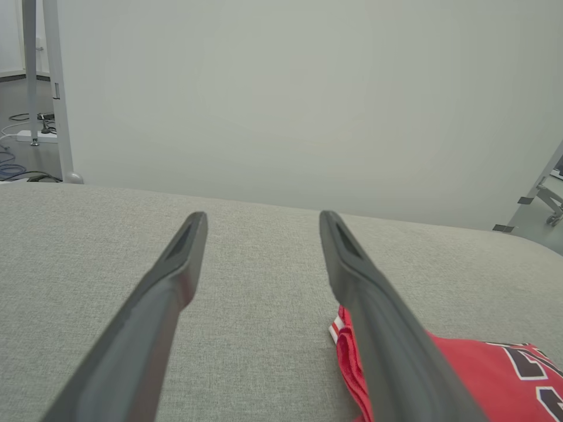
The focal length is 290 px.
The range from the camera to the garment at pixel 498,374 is 24.3 centimeters.
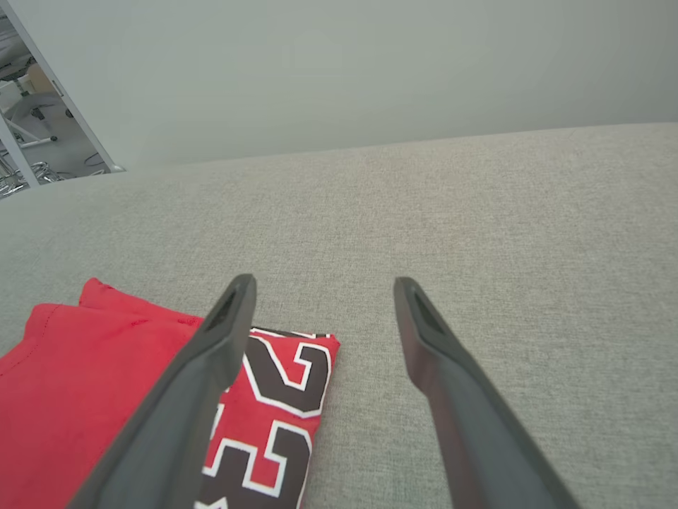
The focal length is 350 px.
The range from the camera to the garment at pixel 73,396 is 18.5 centimeters.
